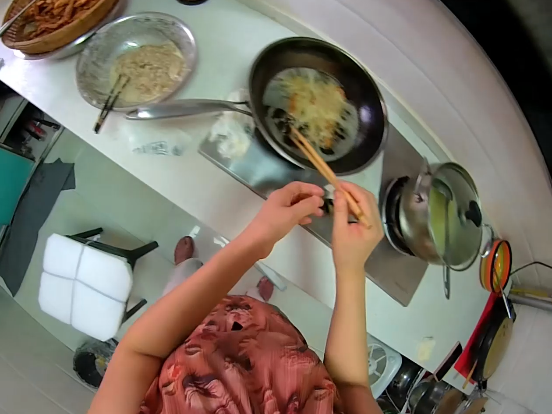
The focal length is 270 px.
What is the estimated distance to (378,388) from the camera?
1208 millimetres

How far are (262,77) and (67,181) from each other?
120.0 centimetres

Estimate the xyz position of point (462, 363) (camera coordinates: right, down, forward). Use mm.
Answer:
(882, 656, 840)

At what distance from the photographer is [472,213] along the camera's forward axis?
1.557 ft

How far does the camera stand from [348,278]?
1.195ft

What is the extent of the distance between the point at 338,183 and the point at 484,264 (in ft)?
2.93

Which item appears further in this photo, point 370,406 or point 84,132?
point 84,132

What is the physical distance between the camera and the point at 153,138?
0.53m

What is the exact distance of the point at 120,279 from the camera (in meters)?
0.72

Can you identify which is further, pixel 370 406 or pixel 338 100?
pixel 338 100

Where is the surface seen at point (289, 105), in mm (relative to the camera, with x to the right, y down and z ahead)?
(34, -219, 554)

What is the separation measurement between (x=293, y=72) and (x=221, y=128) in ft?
0.69

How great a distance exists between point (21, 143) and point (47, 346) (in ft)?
3.83

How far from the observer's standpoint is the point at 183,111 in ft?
1.43

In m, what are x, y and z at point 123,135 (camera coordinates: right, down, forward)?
(-0.332, -0.168, 0.517)

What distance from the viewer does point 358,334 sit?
365mm

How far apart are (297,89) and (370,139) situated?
196mm

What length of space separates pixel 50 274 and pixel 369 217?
3.085ft

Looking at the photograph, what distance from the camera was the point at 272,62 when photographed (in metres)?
0.53

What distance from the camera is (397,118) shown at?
2.410 ft

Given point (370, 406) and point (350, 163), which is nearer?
point (370, 406)
